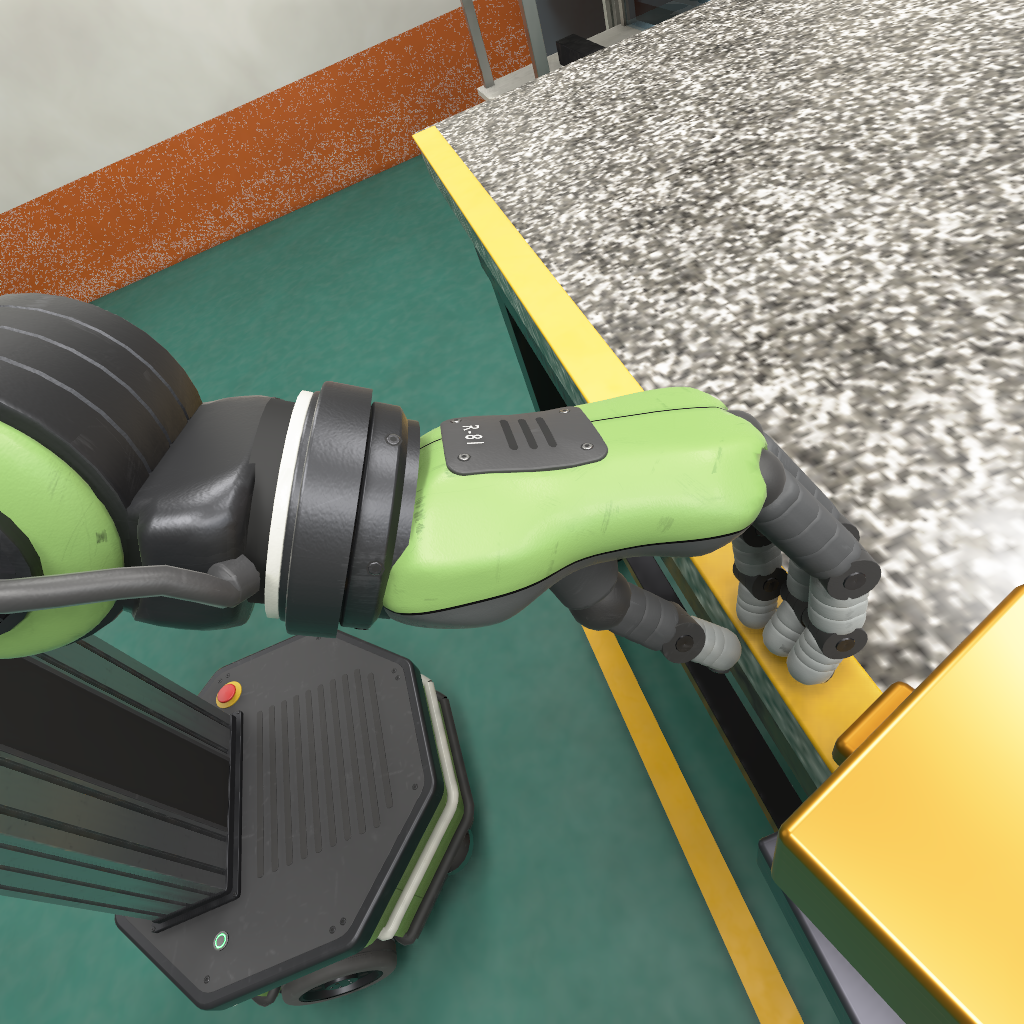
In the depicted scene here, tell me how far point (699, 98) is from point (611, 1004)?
1102 millimetres

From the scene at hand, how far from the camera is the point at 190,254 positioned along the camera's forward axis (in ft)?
10.603

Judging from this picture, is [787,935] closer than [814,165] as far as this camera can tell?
No

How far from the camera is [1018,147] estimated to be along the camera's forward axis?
0.381 m

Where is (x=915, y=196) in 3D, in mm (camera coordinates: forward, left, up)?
(380, -252, 197)

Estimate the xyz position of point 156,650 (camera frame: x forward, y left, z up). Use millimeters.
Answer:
(1512, 883, -344)

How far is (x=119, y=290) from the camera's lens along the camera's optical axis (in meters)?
3.236

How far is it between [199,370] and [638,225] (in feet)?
7.784

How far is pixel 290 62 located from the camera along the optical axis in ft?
9.214

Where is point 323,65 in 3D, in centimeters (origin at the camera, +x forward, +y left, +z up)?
(285.0, 88.3, 209.1)

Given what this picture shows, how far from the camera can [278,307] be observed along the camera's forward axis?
2.546 meters

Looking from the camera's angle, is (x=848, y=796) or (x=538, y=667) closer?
(x=848, y=796)

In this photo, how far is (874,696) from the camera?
20.7 cm

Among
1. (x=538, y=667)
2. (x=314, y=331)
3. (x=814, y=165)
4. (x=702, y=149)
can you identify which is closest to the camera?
(x=814, y=165)

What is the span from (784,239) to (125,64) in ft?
11.236

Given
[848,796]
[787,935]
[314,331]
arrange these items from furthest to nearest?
[314,331] → [787,935] → [848,796]

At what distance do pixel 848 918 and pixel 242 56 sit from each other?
362.3 cm

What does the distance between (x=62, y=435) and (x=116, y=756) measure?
80.5 centimetres

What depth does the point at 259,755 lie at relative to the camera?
3.134 ft

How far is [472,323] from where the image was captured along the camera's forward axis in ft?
6.691

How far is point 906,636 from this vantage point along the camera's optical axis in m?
0.220

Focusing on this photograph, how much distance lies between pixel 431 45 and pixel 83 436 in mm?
3585

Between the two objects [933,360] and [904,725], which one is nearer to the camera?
[904,725]
